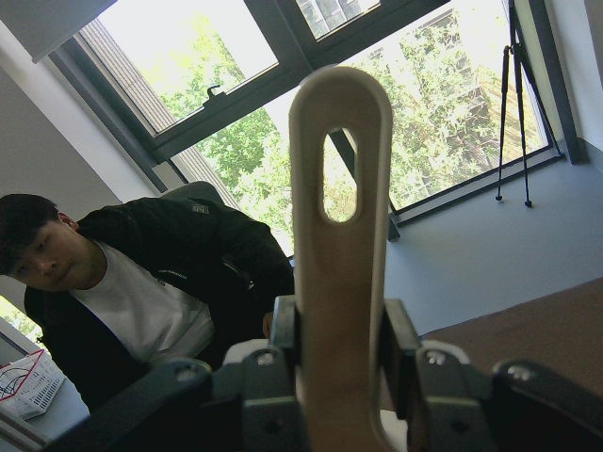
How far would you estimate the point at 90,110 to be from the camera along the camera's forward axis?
2.227 meters

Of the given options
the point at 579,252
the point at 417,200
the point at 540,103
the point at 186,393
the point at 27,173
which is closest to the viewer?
the point at 186,393

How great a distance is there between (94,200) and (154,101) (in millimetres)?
696

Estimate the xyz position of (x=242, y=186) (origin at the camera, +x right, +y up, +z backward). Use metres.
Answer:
(-0.391, 0.232, -2.695)

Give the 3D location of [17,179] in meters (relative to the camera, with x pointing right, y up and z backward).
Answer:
(-1.270, 0.199, -1.912)

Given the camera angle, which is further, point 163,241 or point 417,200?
point 417,200

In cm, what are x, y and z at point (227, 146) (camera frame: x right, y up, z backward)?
(-45.9, 45.9, -256.0)

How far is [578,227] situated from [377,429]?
204.0cm

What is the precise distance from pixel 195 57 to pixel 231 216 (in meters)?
1.531

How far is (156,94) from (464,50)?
161.4cm

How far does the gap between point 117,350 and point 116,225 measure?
0.266m

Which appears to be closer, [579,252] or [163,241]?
[163,241]

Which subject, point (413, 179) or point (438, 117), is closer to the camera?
point (438, 117)

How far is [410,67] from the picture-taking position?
2.223 m

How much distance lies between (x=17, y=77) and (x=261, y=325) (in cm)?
156.1

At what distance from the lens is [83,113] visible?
2142 mm

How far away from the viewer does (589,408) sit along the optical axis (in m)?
0.088

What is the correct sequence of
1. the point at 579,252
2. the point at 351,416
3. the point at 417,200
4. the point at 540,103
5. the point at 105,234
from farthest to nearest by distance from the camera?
the point at 417,200 > the point at 540,103 > the point at 579,252 > the point at 105,234 > the point at 351,416

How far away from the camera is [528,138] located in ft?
7.843

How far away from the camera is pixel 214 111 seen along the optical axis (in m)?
2.360

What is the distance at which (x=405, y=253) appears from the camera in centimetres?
234.7

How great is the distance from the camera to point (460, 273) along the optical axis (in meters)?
2.008

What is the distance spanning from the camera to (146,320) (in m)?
0.943
